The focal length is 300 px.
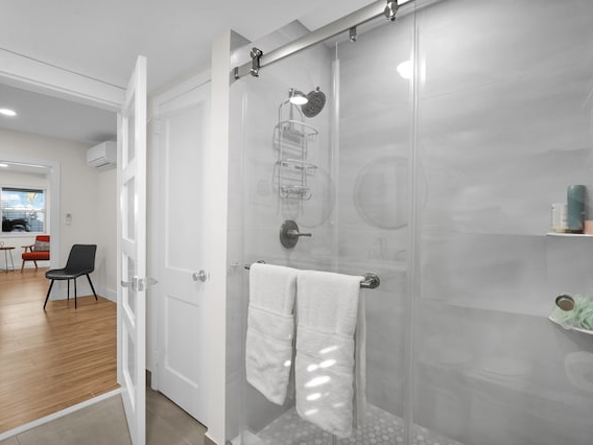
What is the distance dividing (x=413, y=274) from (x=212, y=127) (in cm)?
123

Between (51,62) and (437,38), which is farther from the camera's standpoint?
(51,62)

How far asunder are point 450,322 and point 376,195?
63cm

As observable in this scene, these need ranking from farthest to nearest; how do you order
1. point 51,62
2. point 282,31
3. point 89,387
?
point 89,387
point 51,62
point 282,31

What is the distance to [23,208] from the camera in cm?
722

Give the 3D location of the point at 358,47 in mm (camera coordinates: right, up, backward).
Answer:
(243, 687, -1198)

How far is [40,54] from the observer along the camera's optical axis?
5.58 feet

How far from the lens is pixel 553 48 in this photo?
42.5 inches

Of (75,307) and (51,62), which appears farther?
(75,307)

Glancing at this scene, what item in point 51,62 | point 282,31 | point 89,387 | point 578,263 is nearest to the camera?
point 578,263

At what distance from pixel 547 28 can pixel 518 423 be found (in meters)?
1.46

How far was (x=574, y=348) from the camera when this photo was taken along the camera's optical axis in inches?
42.4

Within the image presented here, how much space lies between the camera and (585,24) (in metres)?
1.04

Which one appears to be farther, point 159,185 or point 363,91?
point 159,185

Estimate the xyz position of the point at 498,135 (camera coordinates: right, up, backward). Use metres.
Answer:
(0.78, 0.34, -1.19)

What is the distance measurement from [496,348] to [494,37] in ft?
3.95

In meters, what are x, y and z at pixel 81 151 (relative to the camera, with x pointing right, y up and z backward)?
(-3.37, 1.10, -4.67)

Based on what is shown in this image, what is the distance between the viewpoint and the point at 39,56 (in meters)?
1.72

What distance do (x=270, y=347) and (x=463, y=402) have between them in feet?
2.71

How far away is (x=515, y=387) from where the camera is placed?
119 centimetres

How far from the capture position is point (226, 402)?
1.56 metres

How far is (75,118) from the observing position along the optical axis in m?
3.56

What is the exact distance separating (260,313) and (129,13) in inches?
58.7
